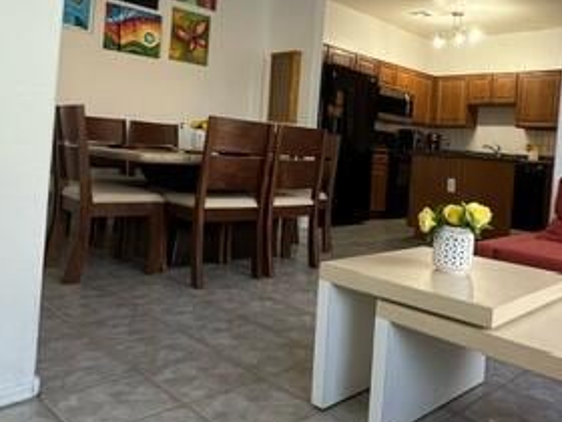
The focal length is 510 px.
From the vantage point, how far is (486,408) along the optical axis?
5.29ft

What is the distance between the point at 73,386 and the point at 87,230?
117cm

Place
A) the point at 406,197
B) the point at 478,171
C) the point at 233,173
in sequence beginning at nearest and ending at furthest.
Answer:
the point at 233,173, the point at 478,171, the point at 406,197

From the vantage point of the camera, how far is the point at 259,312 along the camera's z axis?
2501 mm

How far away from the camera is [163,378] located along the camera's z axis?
1844mm

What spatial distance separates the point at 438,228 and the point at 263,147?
5.04 ft

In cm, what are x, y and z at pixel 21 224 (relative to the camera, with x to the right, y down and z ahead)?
(-71, 2, 161)

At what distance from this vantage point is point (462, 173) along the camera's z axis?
4349mm

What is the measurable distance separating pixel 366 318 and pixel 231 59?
3725 mm

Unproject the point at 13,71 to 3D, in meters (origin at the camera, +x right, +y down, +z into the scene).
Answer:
(-0.72, -0.40, 1.52)

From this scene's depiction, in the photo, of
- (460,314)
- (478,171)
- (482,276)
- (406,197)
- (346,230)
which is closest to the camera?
(460,314)

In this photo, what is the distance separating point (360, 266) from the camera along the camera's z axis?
1580 millimetres

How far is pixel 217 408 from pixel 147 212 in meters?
1.60

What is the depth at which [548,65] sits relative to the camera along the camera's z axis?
5.38 m

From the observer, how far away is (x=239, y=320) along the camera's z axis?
7.85 feet

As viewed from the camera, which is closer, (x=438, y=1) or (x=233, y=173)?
(x=233, y=173)

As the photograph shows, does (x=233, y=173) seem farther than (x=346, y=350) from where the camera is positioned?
Yes

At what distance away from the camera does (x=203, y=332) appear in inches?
88.7

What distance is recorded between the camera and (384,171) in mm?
5915

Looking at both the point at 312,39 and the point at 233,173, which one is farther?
the point at 312,39

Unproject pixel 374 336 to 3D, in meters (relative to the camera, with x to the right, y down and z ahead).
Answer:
(0.30, 0.37, 1.57)

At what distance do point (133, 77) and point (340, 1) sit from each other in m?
2.43

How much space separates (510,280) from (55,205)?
2.82m
